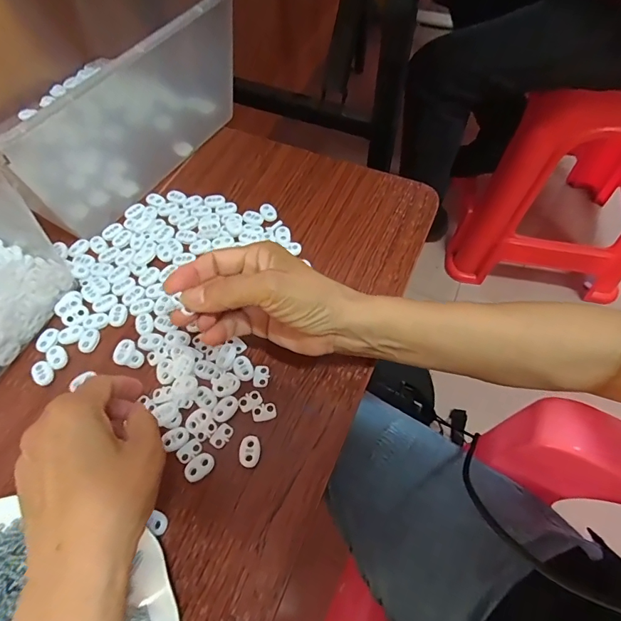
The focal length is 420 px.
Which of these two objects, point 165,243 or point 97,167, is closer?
point 165,243

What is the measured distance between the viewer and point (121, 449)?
0.238 m

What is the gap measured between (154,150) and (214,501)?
391 millimetres

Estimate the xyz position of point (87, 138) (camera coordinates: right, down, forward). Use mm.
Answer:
(-268, -206, 500)

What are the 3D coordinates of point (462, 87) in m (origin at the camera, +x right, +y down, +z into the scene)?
(0.250, -0.366, 0.687)

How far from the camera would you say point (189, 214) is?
0.437 metres

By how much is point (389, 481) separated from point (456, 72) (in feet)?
2.061

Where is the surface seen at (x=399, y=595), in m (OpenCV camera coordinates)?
(0.084, 0.271, 0.398)

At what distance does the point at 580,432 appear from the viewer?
1.159 feet

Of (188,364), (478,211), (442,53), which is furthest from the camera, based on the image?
(478,211)

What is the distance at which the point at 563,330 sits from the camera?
313mm

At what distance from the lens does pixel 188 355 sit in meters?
0.350

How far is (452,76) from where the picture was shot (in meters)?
0.673

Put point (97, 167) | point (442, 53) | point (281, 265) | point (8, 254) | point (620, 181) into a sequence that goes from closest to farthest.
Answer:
point (281, 265) < point (8, 254) < point (97, 167) < point (442, 53) < point (620, 181)

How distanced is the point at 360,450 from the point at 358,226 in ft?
0.773

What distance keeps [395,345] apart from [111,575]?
0.215 m

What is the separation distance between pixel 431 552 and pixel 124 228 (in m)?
0.440

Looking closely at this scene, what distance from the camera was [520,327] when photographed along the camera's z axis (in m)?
0.314

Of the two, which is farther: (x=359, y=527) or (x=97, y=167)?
(x=97, y=167)

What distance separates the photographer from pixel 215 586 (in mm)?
282

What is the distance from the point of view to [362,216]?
1.452 feet

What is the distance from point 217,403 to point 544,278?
3.042ft

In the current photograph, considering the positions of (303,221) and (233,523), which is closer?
(233,523)
